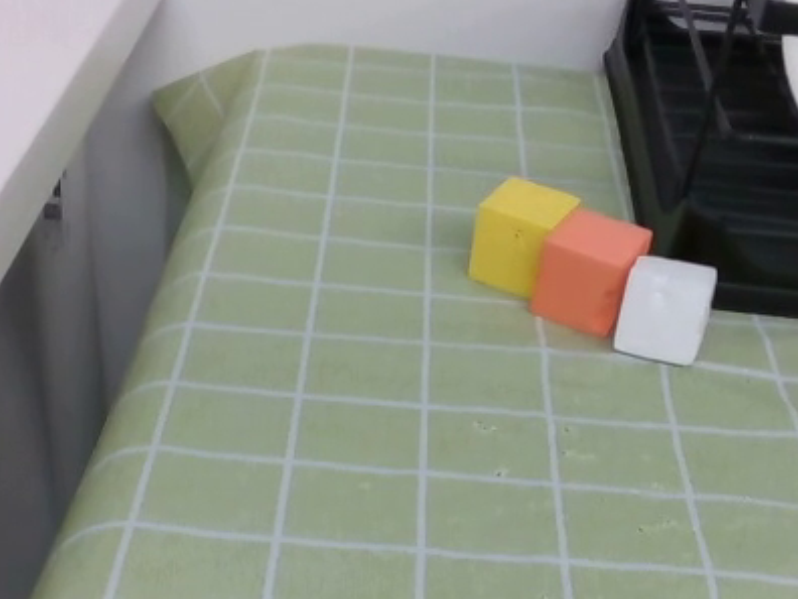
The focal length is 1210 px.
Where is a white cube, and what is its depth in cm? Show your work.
Pixel: (666, 309)
Opposite edges: (653, 360), (678, 260)
Size in pixels = √((678 − 653)² + (360 − 260)²) = 103 px
Actual size ≈ 4.1 cm
Distance from the camera = focal length × actual size ÷ size in pixels = 1210 × 4.1 ÷ 103 = 48.2 cm
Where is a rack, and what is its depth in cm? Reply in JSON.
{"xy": [742, 194], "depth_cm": 58.4}
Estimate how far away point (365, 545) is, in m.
0.401
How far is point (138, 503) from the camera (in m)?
0.410
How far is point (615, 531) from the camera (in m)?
0.416
